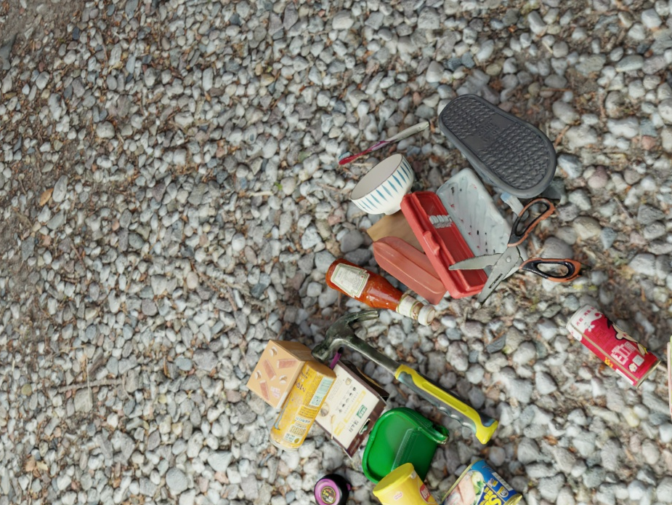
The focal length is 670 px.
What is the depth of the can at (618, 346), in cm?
97.8
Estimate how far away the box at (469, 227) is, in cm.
109.6
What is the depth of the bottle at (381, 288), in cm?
113.5
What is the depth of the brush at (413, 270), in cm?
110.3
